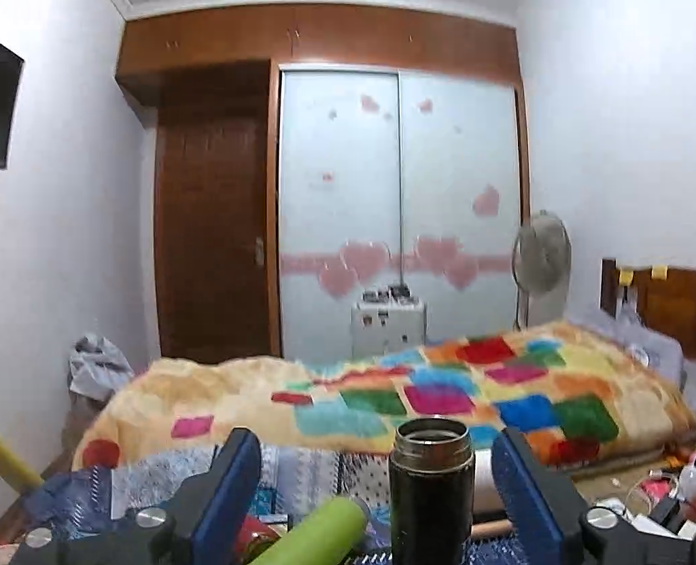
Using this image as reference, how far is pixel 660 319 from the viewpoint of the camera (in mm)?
1287

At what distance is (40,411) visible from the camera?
1335 mm

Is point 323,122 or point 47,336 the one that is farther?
point 323,122

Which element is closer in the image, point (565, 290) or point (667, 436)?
point (667, 436)

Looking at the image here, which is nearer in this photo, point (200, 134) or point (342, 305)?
point (342, 305)

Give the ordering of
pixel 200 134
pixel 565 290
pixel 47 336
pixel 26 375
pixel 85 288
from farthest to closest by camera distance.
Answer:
pixel 200 134 > pixel 565 290 > pixel 85 288 > pixel 47 336 > pixel 26 375

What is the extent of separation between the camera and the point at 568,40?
5.793 ft

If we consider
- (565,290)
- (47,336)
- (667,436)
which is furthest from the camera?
(565,290)

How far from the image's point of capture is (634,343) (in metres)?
1.178

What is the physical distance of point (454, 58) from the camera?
229.8cm

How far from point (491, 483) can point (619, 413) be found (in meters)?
0.662

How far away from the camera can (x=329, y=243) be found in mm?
2346

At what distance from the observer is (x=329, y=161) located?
7.597ft

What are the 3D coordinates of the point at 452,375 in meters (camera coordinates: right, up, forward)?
(0.286, -0.252, 1.102)

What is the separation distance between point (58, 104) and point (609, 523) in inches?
87.69

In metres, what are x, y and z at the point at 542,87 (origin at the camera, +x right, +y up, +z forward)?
(1.127, 1.199, 2.114)

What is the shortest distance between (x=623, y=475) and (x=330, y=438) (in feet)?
2.334

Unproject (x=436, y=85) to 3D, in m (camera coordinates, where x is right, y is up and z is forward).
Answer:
(0.513, 1.221, 2.321)

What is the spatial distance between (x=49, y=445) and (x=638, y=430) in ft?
6.908

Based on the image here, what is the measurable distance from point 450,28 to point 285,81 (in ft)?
3.618

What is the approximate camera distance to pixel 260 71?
2.341 metres

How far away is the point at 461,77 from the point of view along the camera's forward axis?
2.314 m

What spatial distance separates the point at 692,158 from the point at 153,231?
10.362 ft
